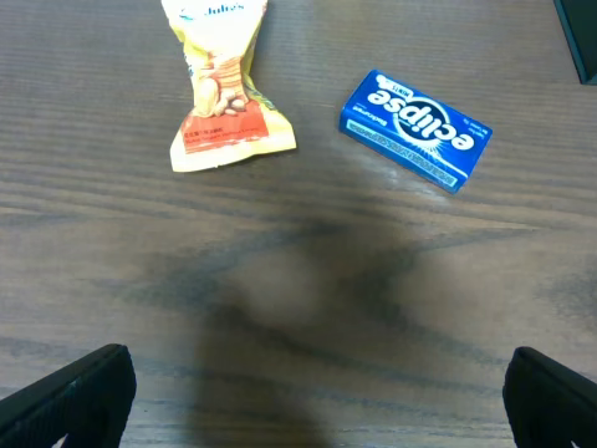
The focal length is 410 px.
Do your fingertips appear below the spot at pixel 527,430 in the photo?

No.

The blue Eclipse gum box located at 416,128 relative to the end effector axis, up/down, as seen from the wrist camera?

Around 23 mm up, I think.

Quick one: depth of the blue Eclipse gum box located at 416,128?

Roughly 215 mm.

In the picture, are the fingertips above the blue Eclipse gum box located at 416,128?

No.

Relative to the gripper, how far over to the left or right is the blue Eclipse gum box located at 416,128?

53 mm right, approximately.

